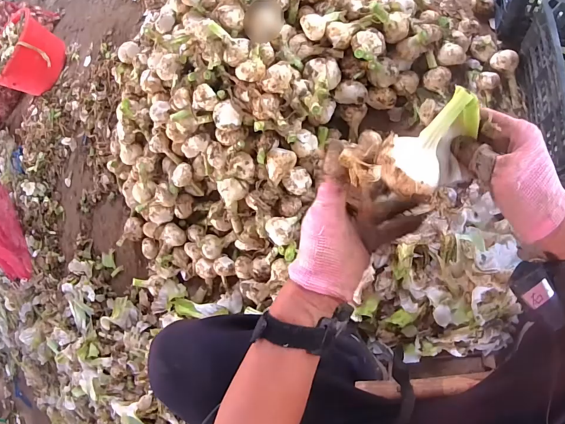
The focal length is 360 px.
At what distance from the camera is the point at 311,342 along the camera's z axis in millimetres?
293

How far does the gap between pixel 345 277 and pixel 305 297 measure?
38 mm

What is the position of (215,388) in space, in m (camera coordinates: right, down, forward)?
(-0.070, 0.172, 0.322)

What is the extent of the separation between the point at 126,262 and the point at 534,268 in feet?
2.898

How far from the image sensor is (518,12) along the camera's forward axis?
50.3cm

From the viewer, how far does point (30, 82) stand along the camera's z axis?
97.3cm

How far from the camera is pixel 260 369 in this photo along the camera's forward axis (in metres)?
0.286

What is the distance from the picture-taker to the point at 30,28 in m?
0.871

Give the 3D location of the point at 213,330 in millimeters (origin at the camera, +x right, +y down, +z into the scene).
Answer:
(-72, 120, 351)

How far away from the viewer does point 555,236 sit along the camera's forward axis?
232mm

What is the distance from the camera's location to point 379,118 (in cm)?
67.8

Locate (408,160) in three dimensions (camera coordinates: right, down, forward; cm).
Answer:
(9.8, -4.0, 26.9)

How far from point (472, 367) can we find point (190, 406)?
54.7 centimetres

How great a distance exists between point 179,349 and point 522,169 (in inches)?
13.76

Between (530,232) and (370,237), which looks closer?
(530,232)

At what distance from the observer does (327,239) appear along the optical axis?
0.917ft

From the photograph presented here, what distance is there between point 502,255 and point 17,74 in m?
1.421

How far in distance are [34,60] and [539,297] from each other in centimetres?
137.5

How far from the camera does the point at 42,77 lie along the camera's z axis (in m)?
0.983
